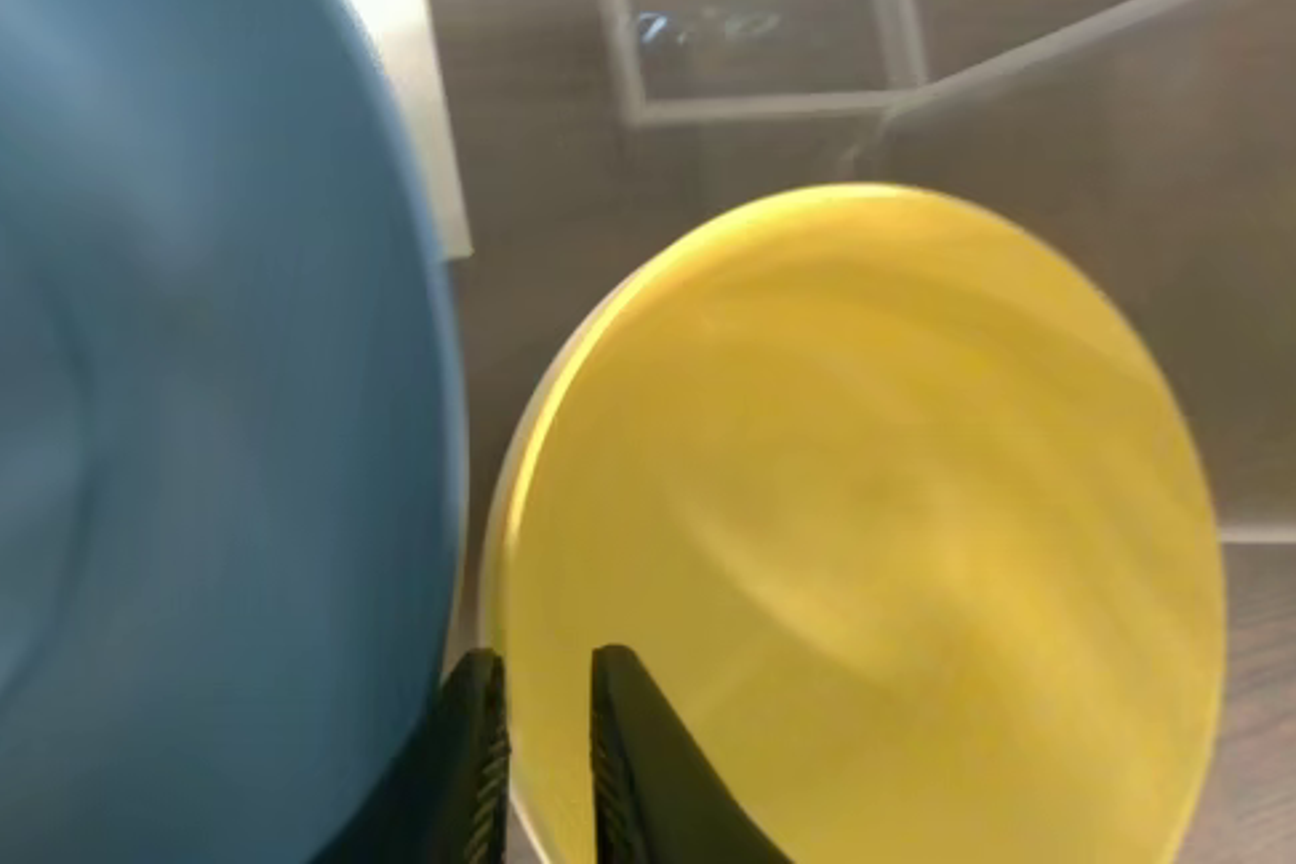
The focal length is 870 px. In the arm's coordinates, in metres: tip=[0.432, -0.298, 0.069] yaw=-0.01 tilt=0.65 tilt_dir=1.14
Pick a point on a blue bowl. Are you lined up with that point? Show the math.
Blue bowl: at (84, 446)
Where the gripper would land if lowered vertically: (440, 612)
Error right in the picture ≈ -0.057 m
Error up in the picture ≈ 0.028 m
Picture right, in the arm's axes = (cos(yaw), sin(yaw)) = (cos(-0.01), sin(-0.01)) = (1.000, -0.010)
Picture up, in the arm's axes = (-sin(yaw), cos(yaw)) = (0.010, 1.000)
Move = error right × picture right + error up × picture up = -0.057 × (1.000, -0.010) + 0.028 × (0.010, 1.000) = (-0.057, 0.029) m
Target = tip + move = (0.432, -0.298) + (-0.057, 0.029) = (0.375, -0.269) m
Length of the move = √((-0.057)² + 0.029²) = 0.064 m
Lined up (within 0.02 m)? 0.064 ≥ 0.02, so no
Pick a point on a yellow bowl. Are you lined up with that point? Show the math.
Yellow bowl: at (854, 489)
Where the gripper would land if lowered vertically: (440, 612)
Error right in the picture ≈ 0.066 m
Error up in the picture ≈ 0.023 m
Picture right, in the arm's axes = (cos(yaw), sin(yaw)) = (cos(-0.01), sin(-0.01)) = (1.000, -0.010)
Picture up, in the arm's axes = (-sin(yaw), cos(yaw)) = (0.010, 1.000)
Move = error right × picture right + error up × picture up = 0.066 × (1.000, -0.010) + 0.023 × (0.010, 1.000) = (0.066, 0.022) m
Target = tip + move = (0.432, -0.298) + (0.066, 0.022) = (0.498, -0.276) m
Length of the move = √(0.066² + 0.022²) = 0.070 m
Lined up (within 0.02 m)? 0.070 ≥ 0.02, so no
